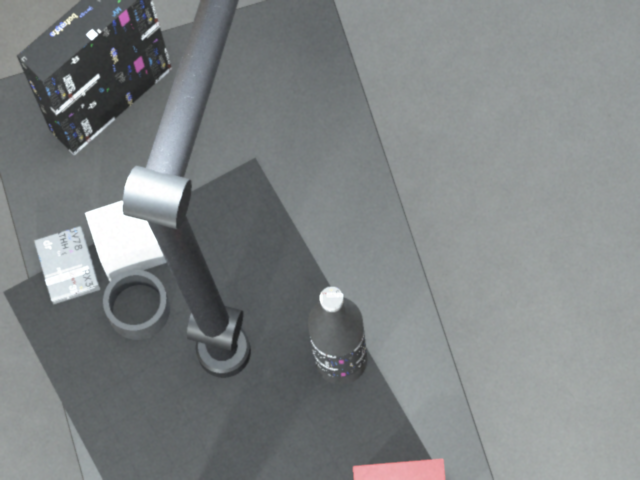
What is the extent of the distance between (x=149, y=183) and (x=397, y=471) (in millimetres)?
780

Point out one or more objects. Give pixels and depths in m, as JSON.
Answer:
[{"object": "box", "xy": [123, 241], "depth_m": 3.300}]

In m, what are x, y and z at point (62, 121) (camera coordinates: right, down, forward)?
(-0.374, -0.172, 3.328)

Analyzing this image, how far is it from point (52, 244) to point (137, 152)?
0.643 feet

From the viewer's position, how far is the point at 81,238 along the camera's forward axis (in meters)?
3.378

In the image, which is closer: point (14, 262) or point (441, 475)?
point (441, 475)

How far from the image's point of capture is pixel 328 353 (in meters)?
3.163

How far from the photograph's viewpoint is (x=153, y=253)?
3.332 m

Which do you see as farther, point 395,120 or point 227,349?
point 395,120

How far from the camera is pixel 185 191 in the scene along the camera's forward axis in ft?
8.549

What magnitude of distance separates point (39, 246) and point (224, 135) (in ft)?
1.067

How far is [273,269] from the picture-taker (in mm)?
3374

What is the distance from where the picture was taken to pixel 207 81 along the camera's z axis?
2.710 metres

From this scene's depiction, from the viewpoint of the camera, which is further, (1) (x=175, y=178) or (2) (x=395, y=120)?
(2) (x=395, y=120)

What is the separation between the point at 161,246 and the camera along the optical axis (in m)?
2.750

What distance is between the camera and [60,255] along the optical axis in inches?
132.73

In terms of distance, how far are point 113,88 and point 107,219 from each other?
20.5 centimetres

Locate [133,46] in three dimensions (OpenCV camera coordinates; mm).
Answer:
(-270, -281, 3321)
